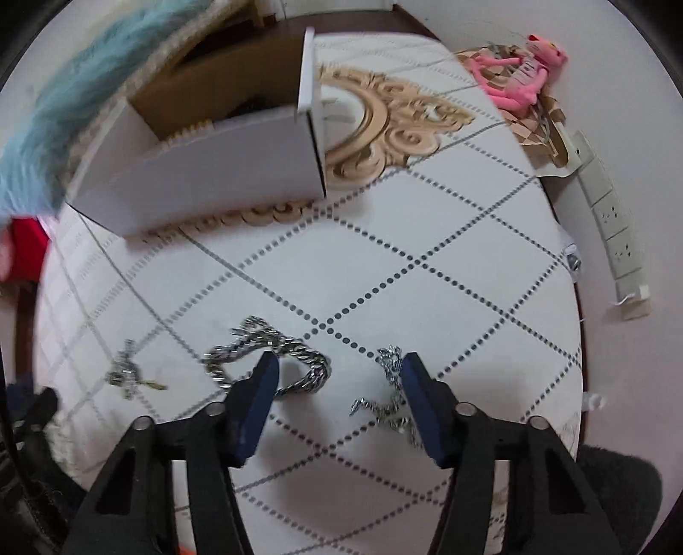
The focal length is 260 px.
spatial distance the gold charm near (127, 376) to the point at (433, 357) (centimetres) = 20.6
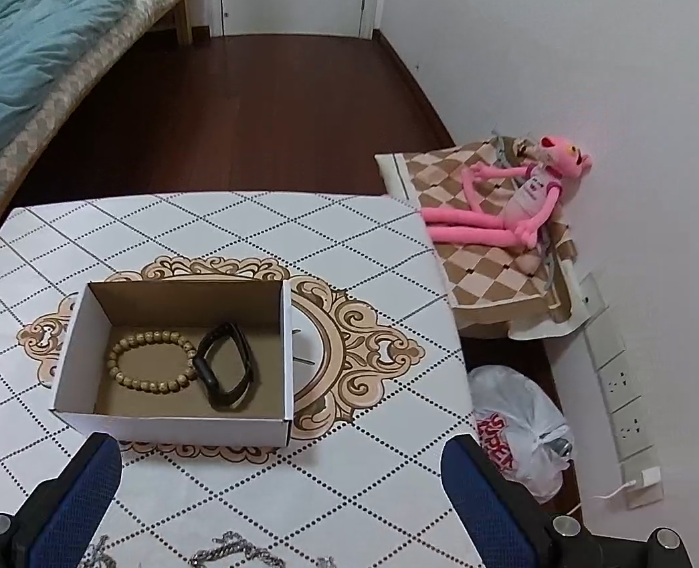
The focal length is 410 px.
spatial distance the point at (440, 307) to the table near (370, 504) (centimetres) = 21.5
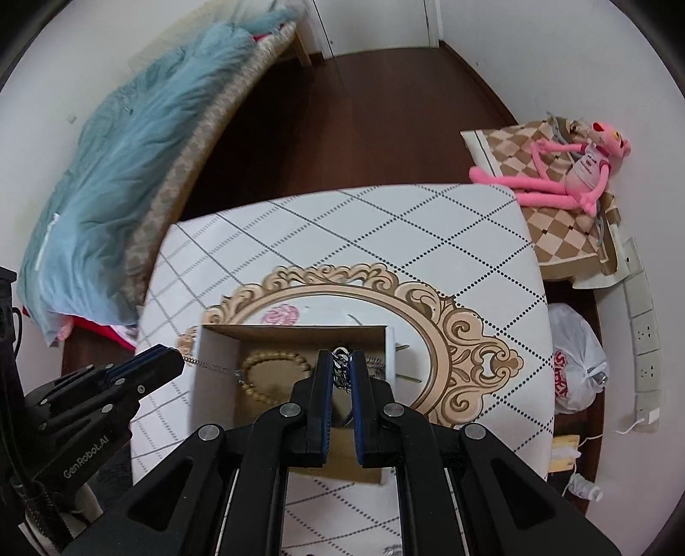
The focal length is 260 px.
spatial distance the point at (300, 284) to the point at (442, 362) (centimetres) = 17.4
